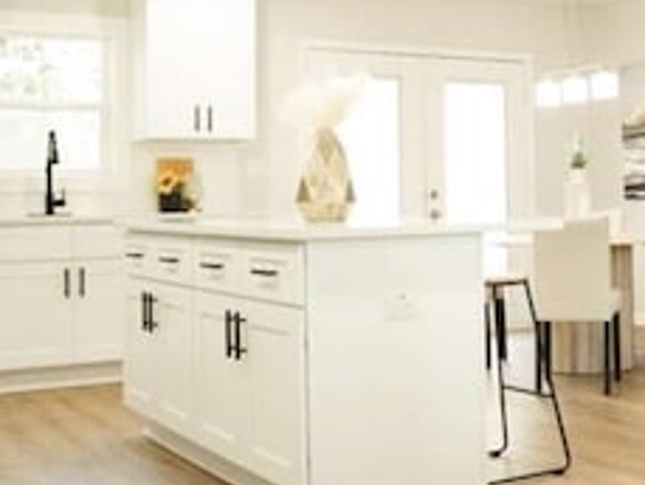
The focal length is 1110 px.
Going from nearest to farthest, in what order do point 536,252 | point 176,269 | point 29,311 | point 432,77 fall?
point 176,269 < point 536,252 < point 29,311 < point 432,77

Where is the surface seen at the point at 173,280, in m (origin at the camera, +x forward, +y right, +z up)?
(4.70, -0.58, -0.15)

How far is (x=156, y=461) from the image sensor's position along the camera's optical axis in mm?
4785

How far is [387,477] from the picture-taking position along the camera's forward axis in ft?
11.9

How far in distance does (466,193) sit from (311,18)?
1759 mm

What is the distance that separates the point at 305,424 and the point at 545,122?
569 centimetres

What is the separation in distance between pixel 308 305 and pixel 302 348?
0.13 metres

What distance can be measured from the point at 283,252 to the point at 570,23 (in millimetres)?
5828

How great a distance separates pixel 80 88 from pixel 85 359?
5.72 feet

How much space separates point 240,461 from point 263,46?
4.23m

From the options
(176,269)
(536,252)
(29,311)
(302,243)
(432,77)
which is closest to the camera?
(302,243)

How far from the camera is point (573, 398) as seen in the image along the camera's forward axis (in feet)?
18.1

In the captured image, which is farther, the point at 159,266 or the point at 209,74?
the point at 209,74

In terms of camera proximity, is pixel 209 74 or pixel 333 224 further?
pixel 209 74

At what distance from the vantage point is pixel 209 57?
7.26 metres

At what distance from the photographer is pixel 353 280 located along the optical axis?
3.56m

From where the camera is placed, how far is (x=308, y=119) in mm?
4036

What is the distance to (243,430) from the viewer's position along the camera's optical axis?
3.98 metres

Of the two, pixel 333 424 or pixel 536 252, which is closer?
pixel 333 424

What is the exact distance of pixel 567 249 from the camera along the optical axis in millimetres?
5561

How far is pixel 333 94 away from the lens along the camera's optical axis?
13.2 feet

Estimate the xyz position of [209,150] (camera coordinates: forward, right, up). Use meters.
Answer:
(7.62, -0.73, 0.62)

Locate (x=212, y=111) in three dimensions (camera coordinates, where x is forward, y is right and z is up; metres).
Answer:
(7.27, -0.68, 0.84)
